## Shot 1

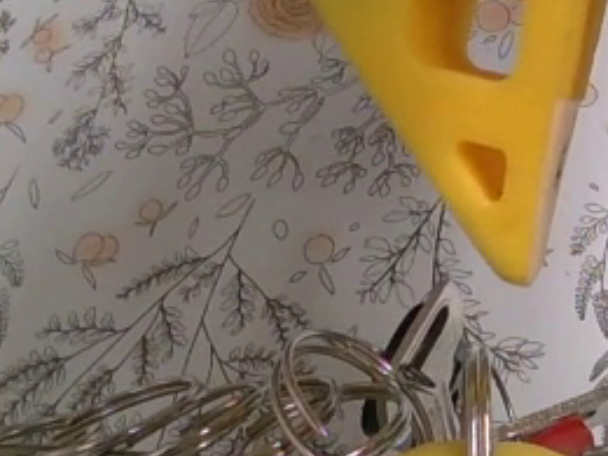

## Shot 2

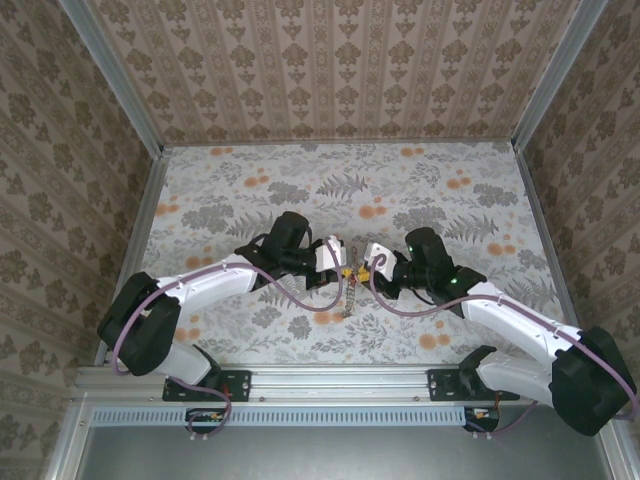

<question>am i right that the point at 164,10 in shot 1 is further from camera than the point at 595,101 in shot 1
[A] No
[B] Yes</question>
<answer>B</answer>
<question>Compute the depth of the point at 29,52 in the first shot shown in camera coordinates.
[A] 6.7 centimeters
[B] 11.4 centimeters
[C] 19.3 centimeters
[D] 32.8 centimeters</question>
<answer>D</answer>
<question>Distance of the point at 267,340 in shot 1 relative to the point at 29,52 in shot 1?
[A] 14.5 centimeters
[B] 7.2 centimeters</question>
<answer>A</answer>
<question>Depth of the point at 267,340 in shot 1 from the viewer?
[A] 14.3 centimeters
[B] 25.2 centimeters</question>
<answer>B</answer>
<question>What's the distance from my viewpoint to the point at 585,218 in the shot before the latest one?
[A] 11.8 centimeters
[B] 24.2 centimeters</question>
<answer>B</answer>
